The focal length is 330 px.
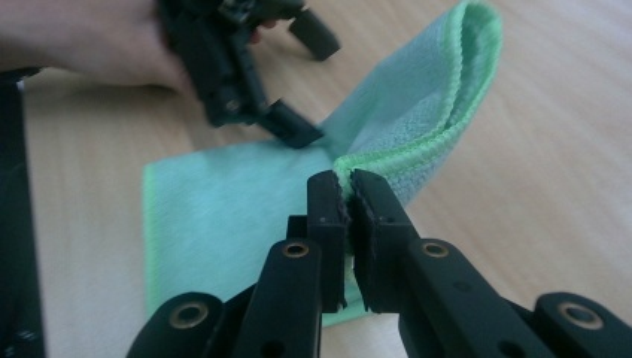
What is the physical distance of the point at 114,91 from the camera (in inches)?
10.27

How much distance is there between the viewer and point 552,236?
19.5 cm

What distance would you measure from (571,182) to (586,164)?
0.022 meters

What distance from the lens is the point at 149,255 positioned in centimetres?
18.8

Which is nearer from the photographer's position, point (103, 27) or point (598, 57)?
point (103, 27)

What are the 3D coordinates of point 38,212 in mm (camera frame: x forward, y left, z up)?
(204, 176, -22)

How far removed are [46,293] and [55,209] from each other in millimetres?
54

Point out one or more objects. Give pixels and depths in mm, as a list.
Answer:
- cloth (224, 217): 201 mm

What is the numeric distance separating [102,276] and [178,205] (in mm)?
56

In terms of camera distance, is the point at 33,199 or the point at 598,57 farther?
the point at 598,57

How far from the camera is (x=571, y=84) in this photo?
0.264 meters

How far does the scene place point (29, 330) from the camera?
16.9 cm

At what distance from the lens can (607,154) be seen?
22.7 centimetres

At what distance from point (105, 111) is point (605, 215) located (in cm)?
35.7

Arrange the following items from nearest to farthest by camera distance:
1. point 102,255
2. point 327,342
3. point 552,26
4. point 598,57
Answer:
point 327,342 → point 102,255 → point 598,57 → point 552,26

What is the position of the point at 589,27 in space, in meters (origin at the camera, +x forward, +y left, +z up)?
(0.303, -0.258, 0.142)

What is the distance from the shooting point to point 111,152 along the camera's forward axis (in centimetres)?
22.8

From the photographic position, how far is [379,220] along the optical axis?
0.251 feet
